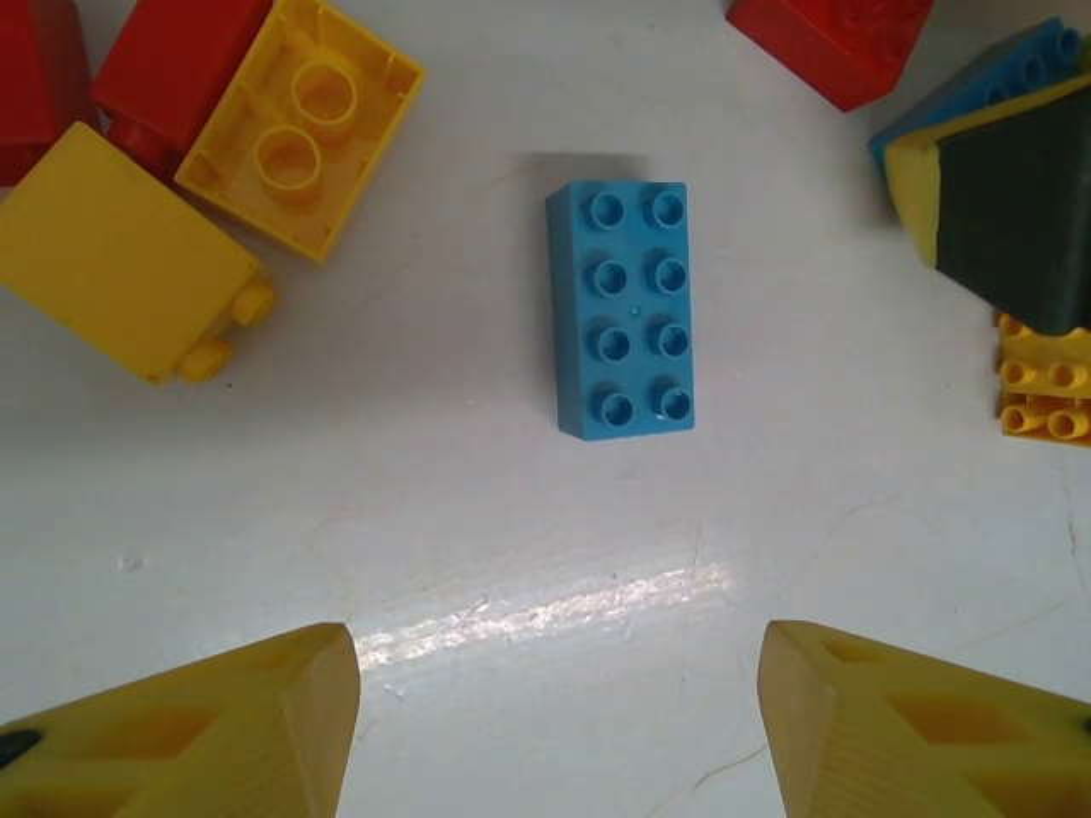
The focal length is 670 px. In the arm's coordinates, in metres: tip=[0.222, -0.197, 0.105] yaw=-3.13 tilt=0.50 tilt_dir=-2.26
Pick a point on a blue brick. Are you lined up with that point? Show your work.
Blue brick: at (619, 234)
Where the gripper would land: (443, 519)
Offset right in the image ≈ 0.041 m
Offset up in the image ≈ 0.073 m
Image right, in the arm's axes = (cos(yaw), sin(yaw)) = (cos(-3.13), sin(-3.13)) = (-1.000, -0.012)
Image up, in the arm's axes = (-sin(yaw), cos(yaw)) = (0.012, -1.000)
Move = offset right × image right + offset up × image up = 0.041 × (-1.000, -0.012) + 0.073 × (0.012, -1.000) = (-0.040, -0.073) m
New position = tip + move = (0.222, -0.197) + (-0.040, -0.073) = (0.182, -0.270) m
Length of the move = √((-0.040)² + (-0.073)²) = 0.083 m
Lined up (within 0.02 m)? 0.083 ≥ 0.02, so no
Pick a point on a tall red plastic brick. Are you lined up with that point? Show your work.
Tall red plastic brick: at (176, 55)
Where the gripper would land: (443, 519)
Offset right in the image ≈ -0.053 m
Offset up in the image ≈ 0.100 m
Image right, in the arm's axes = (cos(yaw), sin(yaw)) = (cos(-3.13), sin(-3.13)) = (-1.000, -0.012)
Image up, in the arm's axes = (-sin(yaw), cos(yaw)) = (0.012, -1.000)
Move = offset right × image right + offset up × image up = -0.053 × (-1.000, -0.012) + 0.100 × (0.012, -1.000) = (0.054, -0.099) m
New position = tip + move = (0.222, -0.197) + (0.054, -0.099) = (0.276, -0.296) m
Length of the move = √(0.054² + (-0.099)²) = 0.113 m
Lined up (within 0.02 m)? 0.113 ≥ 0.02, so no
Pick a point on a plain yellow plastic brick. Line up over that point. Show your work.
Plain yellow plastic brick: at (290, 149)
Where the gripper would land: (443, 519)
Offset right in the image ≈ -0.034 m
Offset up in the image ≈ 0.087 m
Image right, in the arm's axes = (cos(yaw), sin(yaw)) = (cos(-3.13), sin(-3.13)) = (-1.000, -0.012)
Image up, in the arm's axes = (-sin(yaw), cos(yaw)) = (0.012, -1.000)
Move = offset right × image right + offset up × image up = -0.034 × (-1.000, -0.012) + 0.087 × (0.012, -1.000) = (0.035, -0.087) m
New position = tip + move = (0.222, -0.197) + (0.035, -0.087) = (0.257, -0.284) m
Length of the move = √(0.035² + (-0.087)²) = 0.094 m
Already lined up (within 0.02 m)? 0.094 ≥ 0.02, so no
